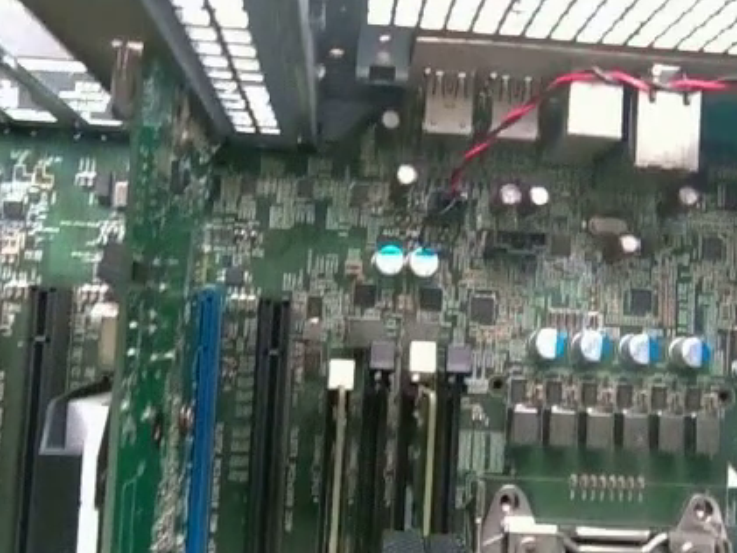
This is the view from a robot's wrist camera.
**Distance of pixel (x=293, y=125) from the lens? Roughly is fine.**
18 centimeters

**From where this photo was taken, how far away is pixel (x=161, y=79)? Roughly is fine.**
14 centimeters

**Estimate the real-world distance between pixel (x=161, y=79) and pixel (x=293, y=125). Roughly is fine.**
5 centimeters

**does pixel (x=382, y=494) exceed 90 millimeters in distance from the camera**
yes

